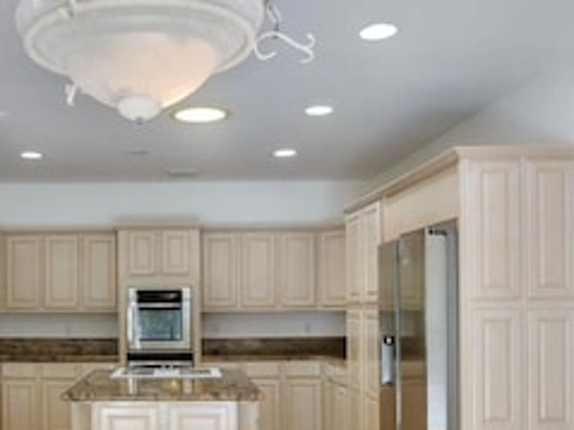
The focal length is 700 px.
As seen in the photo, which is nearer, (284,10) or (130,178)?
(284,10)

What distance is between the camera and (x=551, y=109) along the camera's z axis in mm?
4261

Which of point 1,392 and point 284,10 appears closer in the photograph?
point 284,10

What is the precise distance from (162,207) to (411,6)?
4112 mm

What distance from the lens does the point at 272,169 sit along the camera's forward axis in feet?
21.7

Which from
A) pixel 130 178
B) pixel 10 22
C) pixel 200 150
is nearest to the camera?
pixel 10 22

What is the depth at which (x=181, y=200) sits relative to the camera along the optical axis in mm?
7010

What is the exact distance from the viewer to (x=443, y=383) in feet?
12.6

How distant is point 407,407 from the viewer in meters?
4.11

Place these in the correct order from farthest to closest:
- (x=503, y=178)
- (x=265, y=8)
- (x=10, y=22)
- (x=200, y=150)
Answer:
(x=200, y=150) → (x=503, y=178) → (x=10, y=22) → (x=265, y=8)

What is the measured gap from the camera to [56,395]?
5.98 m

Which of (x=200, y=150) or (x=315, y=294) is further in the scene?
(x=315, y=294)

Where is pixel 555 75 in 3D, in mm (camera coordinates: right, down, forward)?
(1345, -689, 4234)

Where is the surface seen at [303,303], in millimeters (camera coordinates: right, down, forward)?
(121, 866, 6797)

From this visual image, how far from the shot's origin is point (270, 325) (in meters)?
7.04

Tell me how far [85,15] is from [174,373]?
364 cm

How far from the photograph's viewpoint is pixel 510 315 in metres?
3.85

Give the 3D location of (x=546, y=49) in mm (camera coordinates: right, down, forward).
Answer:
(1220, -781, 4005)

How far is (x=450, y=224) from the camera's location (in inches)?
156

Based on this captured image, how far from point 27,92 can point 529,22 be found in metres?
2.58

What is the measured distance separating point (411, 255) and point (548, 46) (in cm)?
119

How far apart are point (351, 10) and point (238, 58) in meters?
1.79

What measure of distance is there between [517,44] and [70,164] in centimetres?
361
